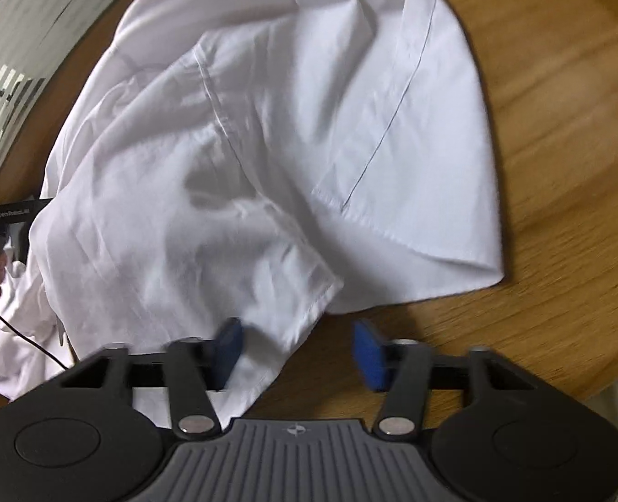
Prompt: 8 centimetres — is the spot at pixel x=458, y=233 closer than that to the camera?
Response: no

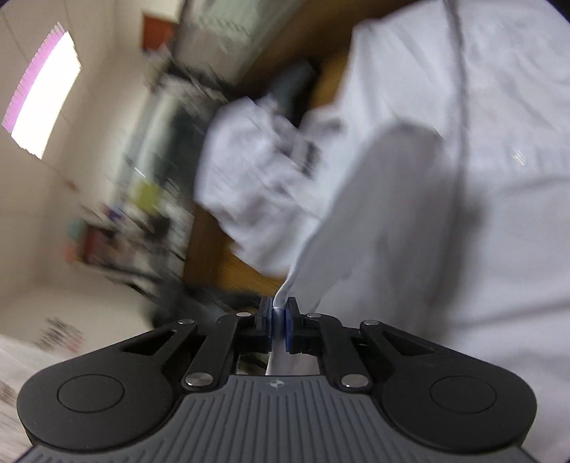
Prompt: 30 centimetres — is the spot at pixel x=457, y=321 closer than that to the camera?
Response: yes

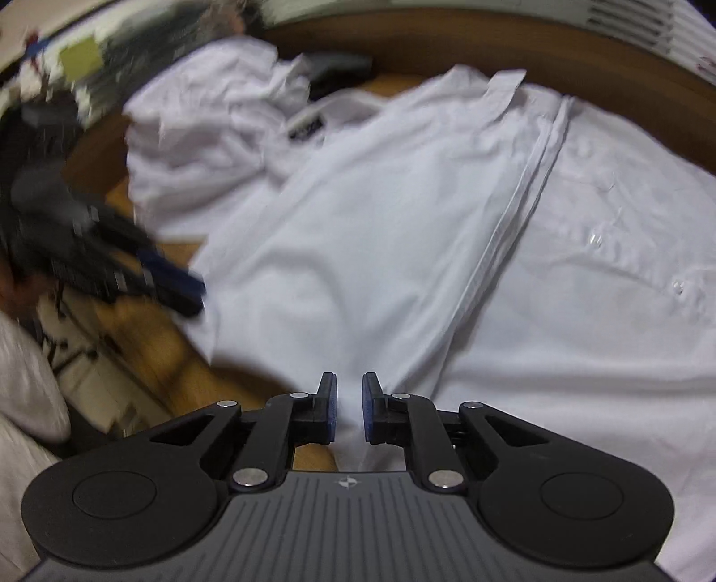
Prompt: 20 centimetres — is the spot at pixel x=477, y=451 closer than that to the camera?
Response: yes

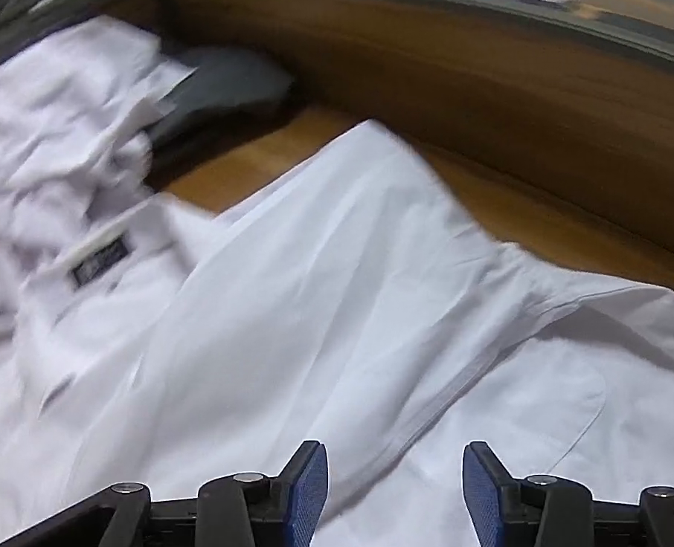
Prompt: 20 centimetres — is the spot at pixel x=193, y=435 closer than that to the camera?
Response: no

